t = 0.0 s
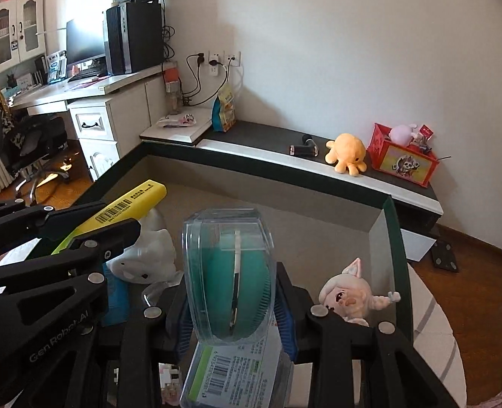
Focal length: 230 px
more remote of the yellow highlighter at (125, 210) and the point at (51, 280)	yellow highlighter at (125, 210)
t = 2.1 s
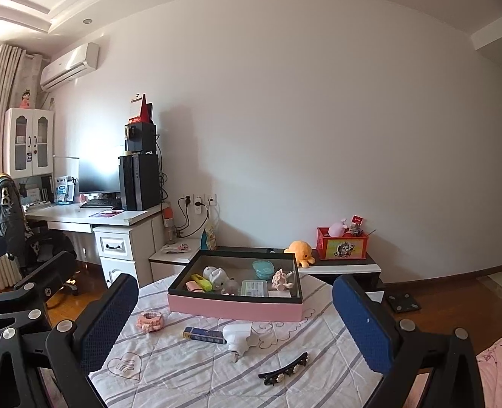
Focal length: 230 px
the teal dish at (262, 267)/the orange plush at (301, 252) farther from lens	orange plush
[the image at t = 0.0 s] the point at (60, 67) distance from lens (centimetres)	116.3
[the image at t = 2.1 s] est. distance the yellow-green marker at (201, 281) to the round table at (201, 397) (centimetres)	30.9
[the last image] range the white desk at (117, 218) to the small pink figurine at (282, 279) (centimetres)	112.0
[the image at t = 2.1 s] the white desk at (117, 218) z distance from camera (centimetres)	122.2
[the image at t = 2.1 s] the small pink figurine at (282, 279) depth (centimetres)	51.4
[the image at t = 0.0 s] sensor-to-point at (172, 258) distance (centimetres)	16.5
